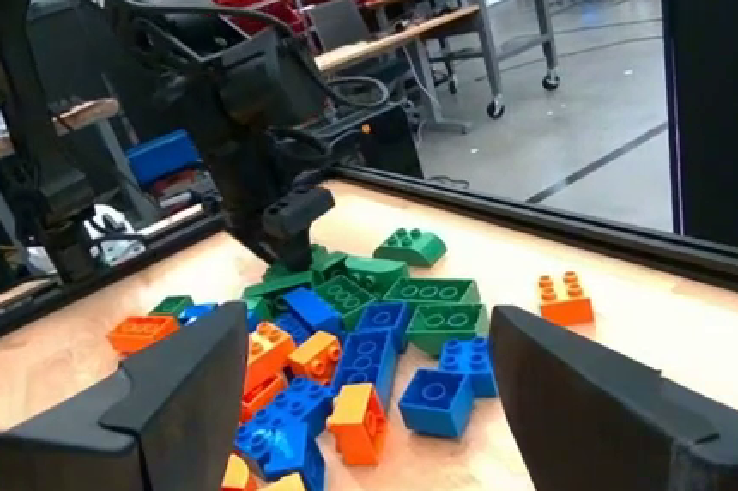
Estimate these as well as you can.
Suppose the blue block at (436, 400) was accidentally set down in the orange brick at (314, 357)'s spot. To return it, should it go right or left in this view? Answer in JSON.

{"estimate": "right"}

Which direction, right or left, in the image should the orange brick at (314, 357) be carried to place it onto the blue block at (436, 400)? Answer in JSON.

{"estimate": "right"}

